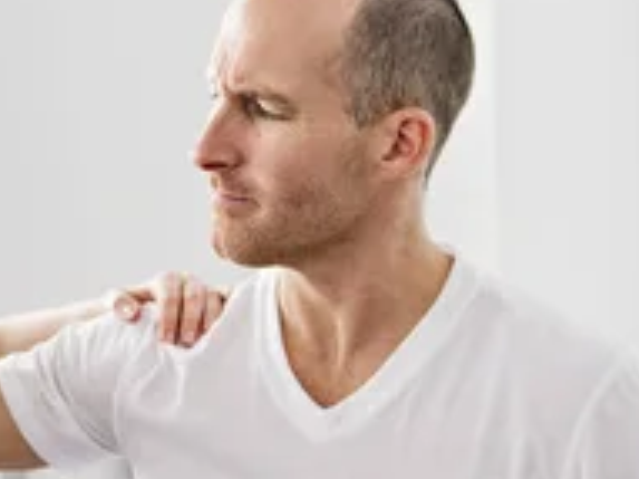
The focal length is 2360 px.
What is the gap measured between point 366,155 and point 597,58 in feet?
6.31

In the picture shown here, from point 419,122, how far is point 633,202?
1.95 m

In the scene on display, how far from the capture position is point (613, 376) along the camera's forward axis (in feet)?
5.70

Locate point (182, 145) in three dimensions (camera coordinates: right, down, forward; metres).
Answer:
(-0.21, -0.15, 3.67)

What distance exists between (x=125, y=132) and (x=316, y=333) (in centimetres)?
180

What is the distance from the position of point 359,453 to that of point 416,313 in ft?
0.43

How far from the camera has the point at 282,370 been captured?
1.85m

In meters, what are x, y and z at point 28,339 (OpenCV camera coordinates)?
(-0.29, 0.10, 2.33)

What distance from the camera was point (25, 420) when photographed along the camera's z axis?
198 cm

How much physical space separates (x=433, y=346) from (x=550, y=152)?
6.26 feet

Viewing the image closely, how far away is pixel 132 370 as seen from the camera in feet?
6.33

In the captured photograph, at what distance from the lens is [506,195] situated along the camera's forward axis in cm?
364

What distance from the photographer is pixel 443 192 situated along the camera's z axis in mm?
3761

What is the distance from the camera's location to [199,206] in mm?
3679

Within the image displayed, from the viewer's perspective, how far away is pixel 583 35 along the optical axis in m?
3.69

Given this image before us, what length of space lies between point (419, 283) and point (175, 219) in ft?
6.05

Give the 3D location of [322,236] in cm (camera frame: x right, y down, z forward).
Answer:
(0, 0, 182)

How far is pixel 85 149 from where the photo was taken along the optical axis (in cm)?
359

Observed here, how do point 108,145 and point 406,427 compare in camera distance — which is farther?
point 108,145
